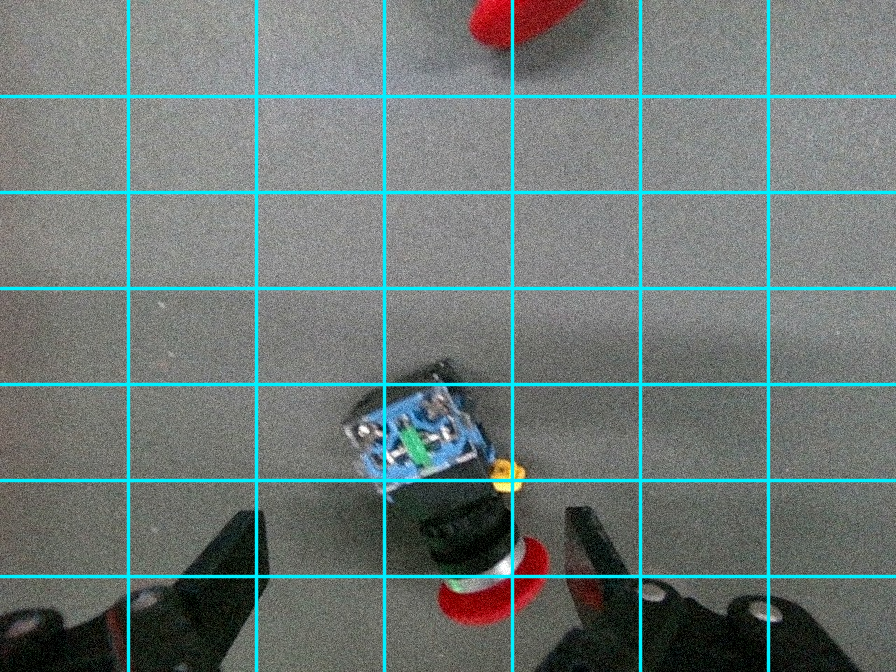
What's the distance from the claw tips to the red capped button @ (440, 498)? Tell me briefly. The gap between the jaw tips and the red capped button @ (440, 498) is about 2 centimetres.
